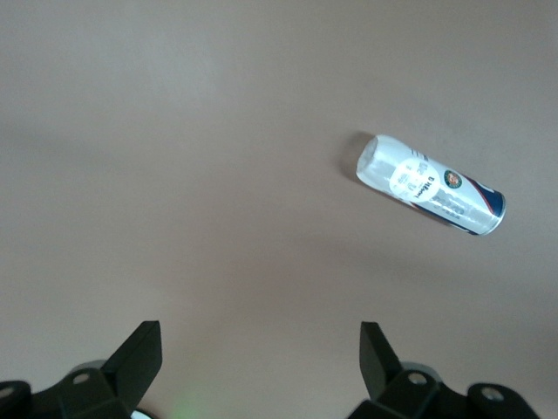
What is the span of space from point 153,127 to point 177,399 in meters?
0.509

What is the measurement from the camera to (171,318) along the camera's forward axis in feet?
1.971

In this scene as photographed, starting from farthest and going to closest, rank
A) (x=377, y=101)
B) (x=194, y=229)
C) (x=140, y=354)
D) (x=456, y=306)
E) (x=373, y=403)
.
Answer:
(x=456, y=306) > (x=194, y=229) > (x=377, y=101) > (x=140, y=354) > (x=373, y=403)

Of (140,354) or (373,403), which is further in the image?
(140,354)

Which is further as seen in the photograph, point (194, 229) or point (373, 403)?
point (194, 229)

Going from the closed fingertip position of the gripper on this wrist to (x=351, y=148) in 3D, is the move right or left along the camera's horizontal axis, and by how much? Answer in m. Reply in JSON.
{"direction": "right", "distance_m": 0.120}

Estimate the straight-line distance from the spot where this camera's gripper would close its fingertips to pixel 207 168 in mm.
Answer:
405

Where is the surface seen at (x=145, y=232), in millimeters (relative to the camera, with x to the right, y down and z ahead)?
(-226, 32, 558)

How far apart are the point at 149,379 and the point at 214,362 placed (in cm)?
53.6

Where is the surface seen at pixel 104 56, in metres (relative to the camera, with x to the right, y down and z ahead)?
(-0.258, -0.228, 0.486)

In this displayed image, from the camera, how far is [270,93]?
503 millimetres

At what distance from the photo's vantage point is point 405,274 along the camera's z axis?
1.921ft

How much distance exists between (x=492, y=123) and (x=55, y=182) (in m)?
0.693

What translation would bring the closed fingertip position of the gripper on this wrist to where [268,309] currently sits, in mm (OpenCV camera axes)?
(-14, 108, 434)

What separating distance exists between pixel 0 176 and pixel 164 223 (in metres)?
0.264

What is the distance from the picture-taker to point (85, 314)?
597 millimetres

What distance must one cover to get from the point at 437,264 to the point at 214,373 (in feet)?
1.481

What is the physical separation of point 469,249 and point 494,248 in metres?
0.044

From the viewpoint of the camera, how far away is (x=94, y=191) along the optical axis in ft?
1.768

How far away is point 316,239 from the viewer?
56.5cm

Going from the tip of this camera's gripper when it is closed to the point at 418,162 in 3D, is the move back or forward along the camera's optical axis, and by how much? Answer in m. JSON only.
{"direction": "forward", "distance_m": 0.297}

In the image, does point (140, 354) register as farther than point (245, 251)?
No

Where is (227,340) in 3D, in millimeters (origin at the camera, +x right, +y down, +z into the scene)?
(-98, 231, 614)

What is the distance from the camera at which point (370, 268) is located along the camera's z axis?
0.581m

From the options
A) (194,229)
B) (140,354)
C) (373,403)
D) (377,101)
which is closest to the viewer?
(373,403)

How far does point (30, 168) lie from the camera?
0.527 meters

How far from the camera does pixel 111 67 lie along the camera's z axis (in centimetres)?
49.1
